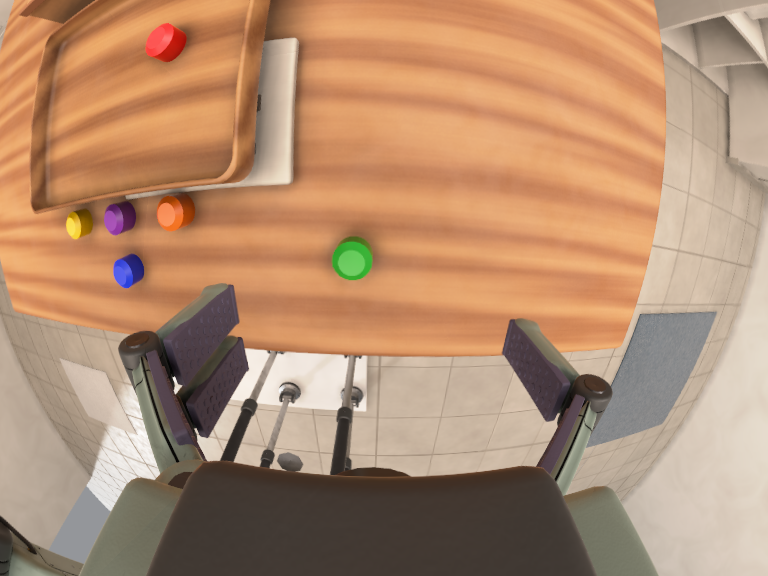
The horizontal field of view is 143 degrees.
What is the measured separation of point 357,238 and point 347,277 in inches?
1.13

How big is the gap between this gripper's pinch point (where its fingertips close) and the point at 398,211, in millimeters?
113

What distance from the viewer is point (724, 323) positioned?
125.3cm

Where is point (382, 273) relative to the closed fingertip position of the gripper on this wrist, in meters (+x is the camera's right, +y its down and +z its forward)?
(0.003, -0.031, 0.101)

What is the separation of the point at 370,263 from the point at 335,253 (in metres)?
0.025

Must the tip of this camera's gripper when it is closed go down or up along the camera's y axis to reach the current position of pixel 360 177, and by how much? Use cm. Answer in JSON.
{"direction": "up", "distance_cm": 9.8}

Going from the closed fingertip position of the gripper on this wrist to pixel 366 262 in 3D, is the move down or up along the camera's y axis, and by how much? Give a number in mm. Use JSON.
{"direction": "up", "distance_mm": 38}

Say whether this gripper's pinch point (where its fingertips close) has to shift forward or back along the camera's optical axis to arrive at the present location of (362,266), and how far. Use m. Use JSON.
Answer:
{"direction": "forward", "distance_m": 0.075}

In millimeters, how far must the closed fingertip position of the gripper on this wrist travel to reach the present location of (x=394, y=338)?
125

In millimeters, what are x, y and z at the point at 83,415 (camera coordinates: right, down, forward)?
(-2407, 1021, 1463)

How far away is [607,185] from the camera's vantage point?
20.5 centimetres

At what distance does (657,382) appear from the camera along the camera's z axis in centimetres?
136.8

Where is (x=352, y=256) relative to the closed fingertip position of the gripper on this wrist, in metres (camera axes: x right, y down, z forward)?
(-0.016, -0.041, 0.073)

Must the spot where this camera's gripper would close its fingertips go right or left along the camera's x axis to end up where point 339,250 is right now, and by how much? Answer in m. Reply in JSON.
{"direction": "left", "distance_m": 0.025}

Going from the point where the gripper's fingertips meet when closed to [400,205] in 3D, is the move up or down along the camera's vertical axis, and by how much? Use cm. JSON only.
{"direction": "up", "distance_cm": 7.9}

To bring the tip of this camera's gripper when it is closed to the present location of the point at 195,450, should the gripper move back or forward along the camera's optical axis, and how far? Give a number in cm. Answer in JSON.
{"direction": "back", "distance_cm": 8.2}

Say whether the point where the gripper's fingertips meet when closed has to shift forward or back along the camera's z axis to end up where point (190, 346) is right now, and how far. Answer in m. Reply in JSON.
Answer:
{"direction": "back", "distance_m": 0.044}

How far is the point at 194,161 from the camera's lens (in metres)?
0.175

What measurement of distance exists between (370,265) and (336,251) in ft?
0.082

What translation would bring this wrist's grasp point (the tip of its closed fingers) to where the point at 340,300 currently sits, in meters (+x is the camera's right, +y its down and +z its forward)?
(-0.030, -0.011, 0.108)
